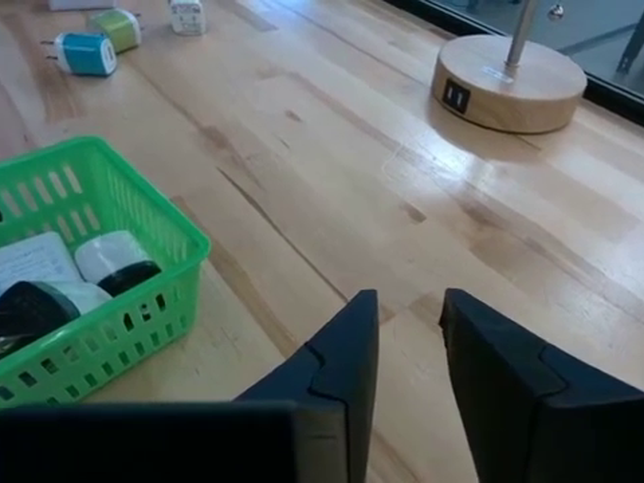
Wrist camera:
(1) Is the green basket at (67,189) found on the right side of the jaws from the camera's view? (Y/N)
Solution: N
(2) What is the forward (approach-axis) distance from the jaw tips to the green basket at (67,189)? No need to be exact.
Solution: 12 centimetres forward.
